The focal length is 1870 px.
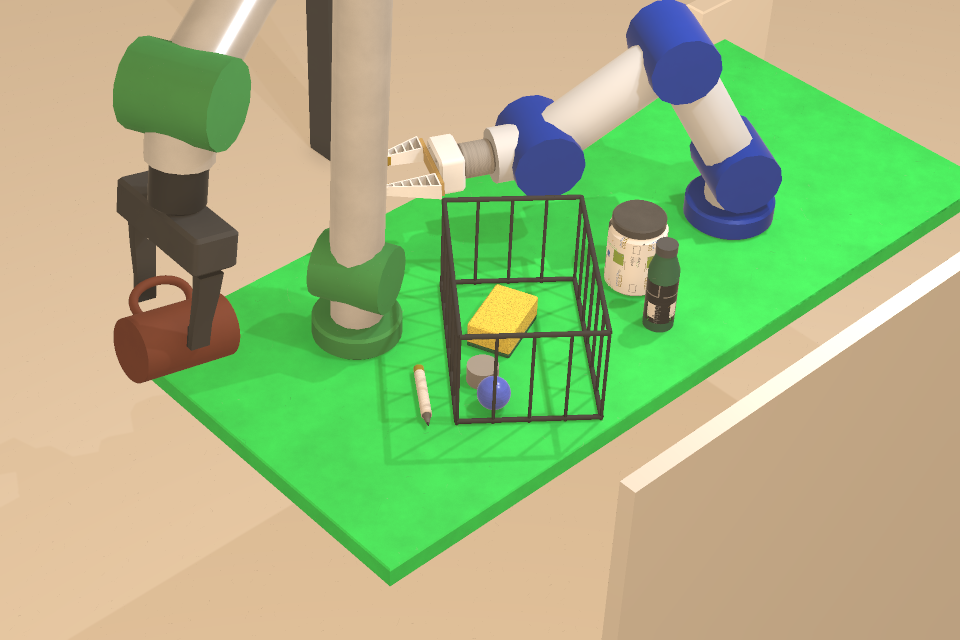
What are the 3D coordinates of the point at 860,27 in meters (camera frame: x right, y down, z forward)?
(1.008, -0.775, 4.955)

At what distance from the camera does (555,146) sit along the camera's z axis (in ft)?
8.327

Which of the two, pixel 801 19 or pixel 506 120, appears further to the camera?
pixel 801 19

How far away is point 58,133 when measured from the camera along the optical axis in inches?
175.60

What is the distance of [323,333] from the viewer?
2477 millimetres

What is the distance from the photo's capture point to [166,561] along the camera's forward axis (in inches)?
135.06

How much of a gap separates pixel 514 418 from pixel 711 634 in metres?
0.471

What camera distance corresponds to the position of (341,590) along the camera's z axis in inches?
133.50

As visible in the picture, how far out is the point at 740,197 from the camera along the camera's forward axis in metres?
2.674

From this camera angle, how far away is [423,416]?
2394 mm

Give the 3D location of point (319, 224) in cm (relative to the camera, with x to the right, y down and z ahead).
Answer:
(-36.2, -21.6, 422.2)

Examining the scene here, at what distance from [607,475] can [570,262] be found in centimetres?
105.7

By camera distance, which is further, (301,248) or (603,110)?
(301,248)

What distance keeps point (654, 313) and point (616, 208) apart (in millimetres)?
158

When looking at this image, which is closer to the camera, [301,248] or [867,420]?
[867,420]

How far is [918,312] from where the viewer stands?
198.9cm

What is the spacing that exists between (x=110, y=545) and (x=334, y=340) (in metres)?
1.170
